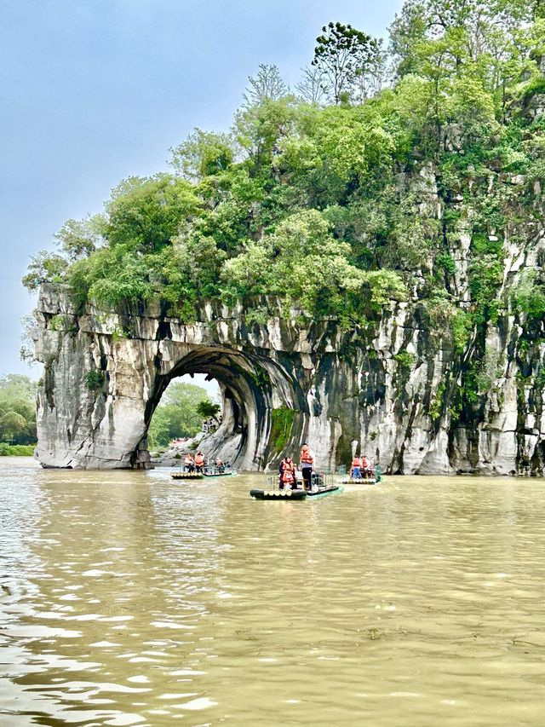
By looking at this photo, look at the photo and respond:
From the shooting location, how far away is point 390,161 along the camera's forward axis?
42.0 m

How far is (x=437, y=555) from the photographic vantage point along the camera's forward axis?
36.6 feet

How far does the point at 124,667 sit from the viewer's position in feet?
19.0

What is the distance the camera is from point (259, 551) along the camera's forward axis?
11.6 meters

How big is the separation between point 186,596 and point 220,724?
3587mm

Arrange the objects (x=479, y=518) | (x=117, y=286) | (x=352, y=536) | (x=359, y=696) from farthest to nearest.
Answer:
1. (x=117, y=286)
2. (x=479, y=518)
3. (x=352, y=536)
4. (x=359, y=696)

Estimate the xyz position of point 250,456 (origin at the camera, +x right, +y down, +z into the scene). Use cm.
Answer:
(-124, 531, 4534)

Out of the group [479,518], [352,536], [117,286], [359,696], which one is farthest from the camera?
[117,286]

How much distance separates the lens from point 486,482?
32.4 metres

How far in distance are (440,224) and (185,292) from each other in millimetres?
13909

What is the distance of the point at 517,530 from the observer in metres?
14.5

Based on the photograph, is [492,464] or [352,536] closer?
[352,536]

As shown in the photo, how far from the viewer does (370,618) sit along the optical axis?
735 cm

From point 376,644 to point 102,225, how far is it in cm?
4074

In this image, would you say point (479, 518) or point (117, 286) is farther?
point (117, 286)

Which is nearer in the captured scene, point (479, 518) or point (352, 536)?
point (352, 536)

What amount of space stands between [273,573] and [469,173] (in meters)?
36.3

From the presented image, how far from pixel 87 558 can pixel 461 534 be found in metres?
6.48

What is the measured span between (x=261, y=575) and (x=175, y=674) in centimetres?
391

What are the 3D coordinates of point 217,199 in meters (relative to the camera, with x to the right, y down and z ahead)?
(-3.04, -9.06, 43.91)

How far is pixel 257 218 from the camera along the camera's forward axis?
43656 millimetres

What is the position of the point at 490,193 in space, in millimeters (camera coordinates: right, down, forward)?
(11570, -9057, 42156)

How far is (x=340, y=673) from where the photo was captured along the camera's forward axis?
5.66 m
